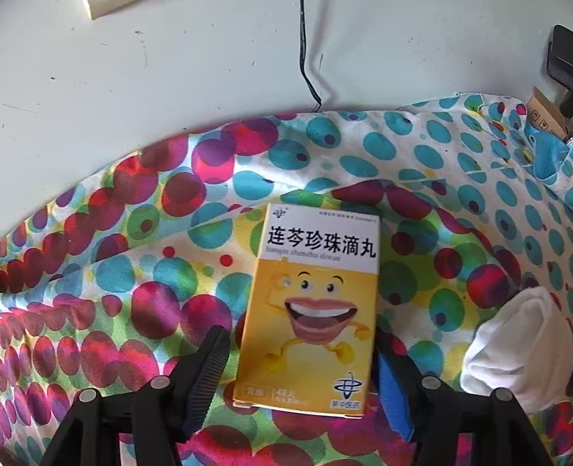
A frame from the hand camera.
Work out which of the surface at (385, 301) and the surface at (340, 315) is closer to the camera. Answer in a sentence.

Looking at the surface at (385, 301) and the surface at (340, 315), what sits nearer the lens is the surface at (340, 315).

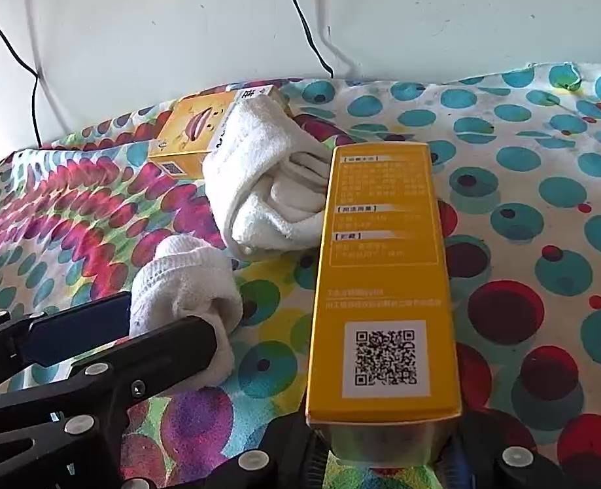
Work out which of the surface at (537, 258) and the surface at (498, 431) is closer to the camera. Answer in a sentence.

Looking at the surface at (537, 258) and the surface at (498, 431), what sits nearer the lens is the surface at (498, 431).

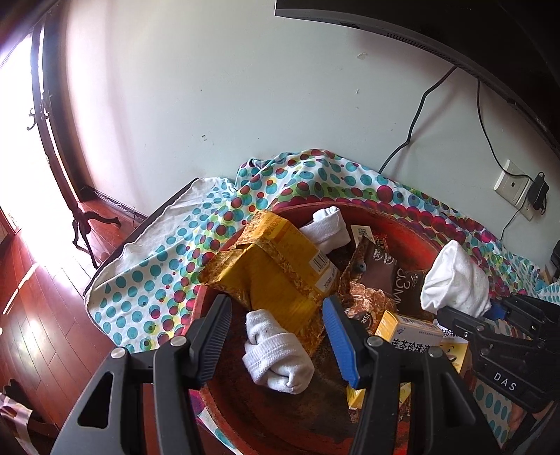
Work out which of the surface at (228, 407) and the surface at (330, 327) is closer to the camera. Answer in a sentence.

Looking at the surface at (228, 407) and the surface at (330, 327), what sits nearer the lens is the surface at (330, 327).

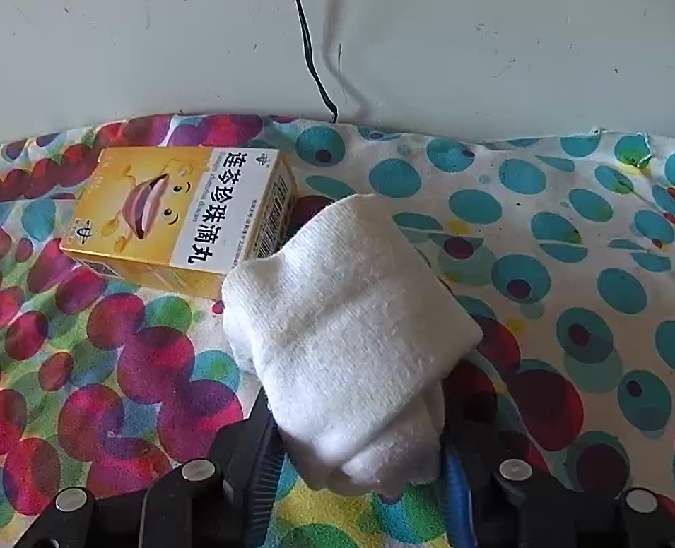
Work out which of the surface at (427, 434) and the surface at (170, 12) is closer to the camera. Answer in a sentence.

Looking at the surface at (427, 434) and the surface at (170, 12), what sits nearer the lens is the surface at (427, 434).

